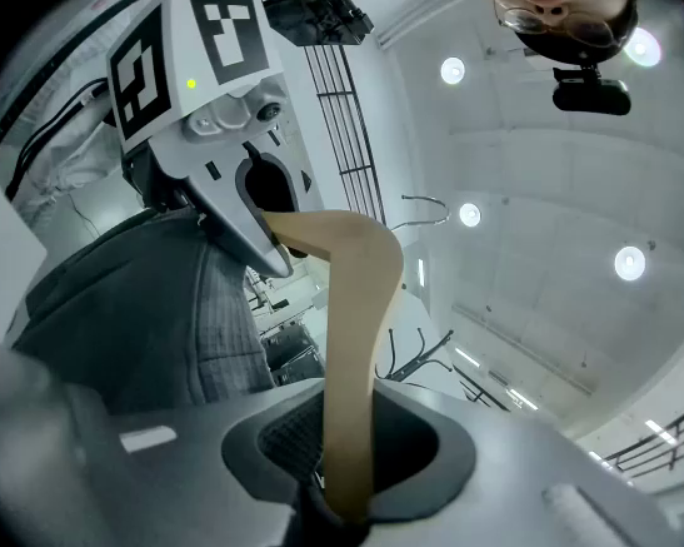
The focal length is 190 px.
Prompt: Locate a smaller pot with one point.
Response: I can't find the smaller pot in this picture.

Prompt: Compared to the black coat rack located at (408,368), how much farther from the lens is the point at (388,184)?
Response: Roughly 3.84 metres farther from the camera.

Prompt: Is the point at (515,279) less than 3 metres out from the lens?
Response: Nope

